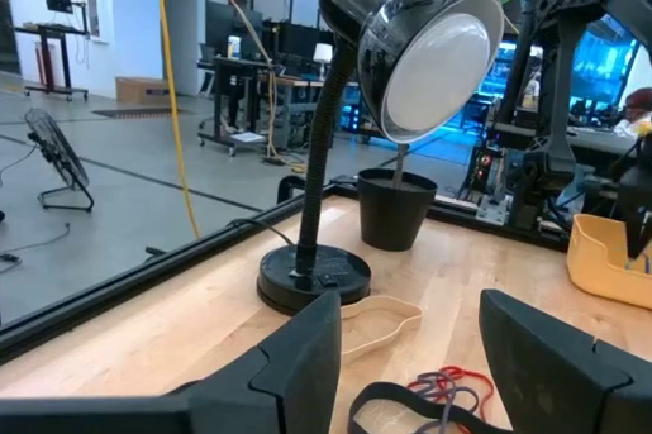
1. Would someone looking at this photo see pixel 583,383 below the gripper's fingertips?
Yes.
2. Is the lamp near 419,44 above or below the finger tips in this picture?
In the picture, the lamp near 419,44 is above the finger tips.
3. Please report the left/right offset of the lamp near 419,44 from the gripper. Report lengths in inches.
0.9 inches right or so.
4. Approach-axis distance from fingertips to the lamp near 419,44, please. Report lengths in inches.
8.4 inches from the fingertips.
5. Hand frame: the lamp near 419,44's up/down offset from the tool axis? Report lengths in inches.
Target offset 3.2 inches up.
